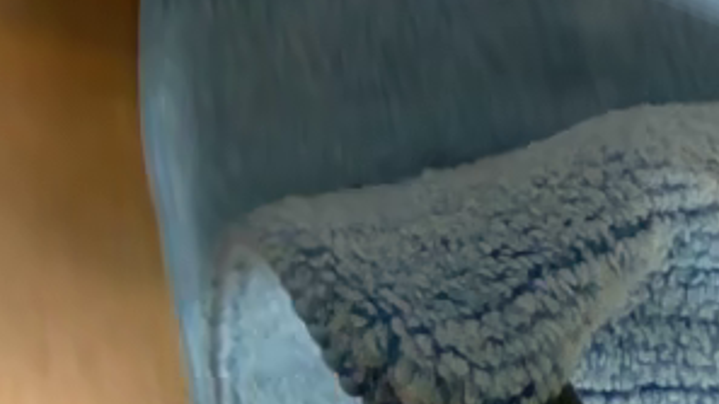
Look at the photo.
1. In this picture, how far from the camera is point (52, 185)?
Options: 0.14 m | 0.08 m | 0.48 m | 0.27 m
0.14 m
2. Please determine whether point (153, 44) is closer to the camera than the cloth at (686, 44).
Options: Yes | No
Yes
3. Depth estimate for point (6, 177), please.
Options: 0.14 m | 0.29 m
0.14 m
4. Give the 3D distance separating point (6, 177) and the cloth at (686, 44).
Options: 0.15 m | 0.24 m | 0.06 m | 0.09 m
0.15 m
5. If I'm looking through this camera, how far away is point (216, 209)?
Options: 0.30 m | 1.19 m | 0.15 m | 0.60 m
0.15 m
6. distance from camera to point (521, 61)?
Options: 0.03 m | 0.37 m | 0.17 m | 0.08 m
0.17 m
